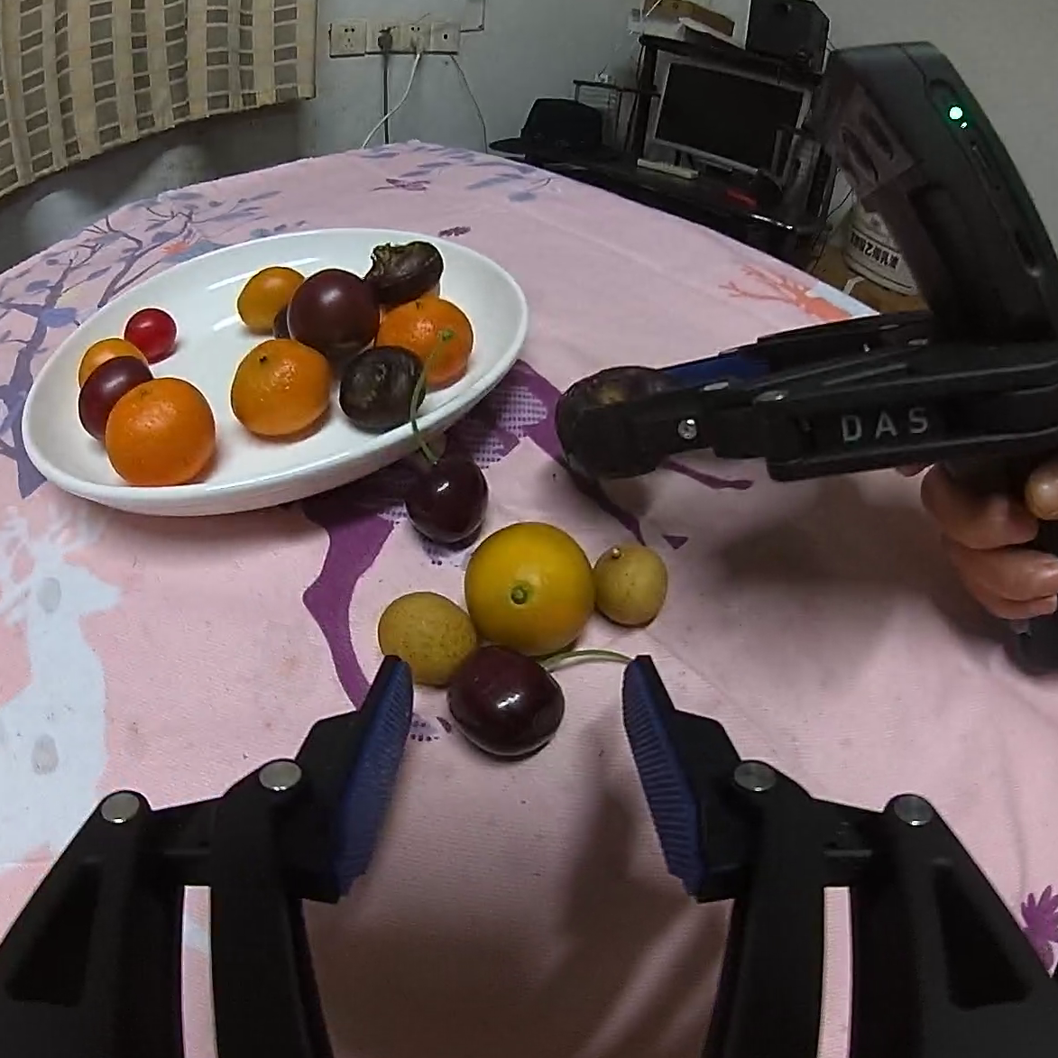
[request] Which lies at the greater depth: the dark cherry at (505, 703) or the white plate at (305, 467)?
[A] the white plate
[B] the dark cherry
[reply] A
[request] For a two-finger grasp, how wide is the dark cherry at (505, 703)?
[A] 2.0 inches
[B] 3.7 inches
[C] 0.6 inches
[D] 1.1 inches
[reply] D
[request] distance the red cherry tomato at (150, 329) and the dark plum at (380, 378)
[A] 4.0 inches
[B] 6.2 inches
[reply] B
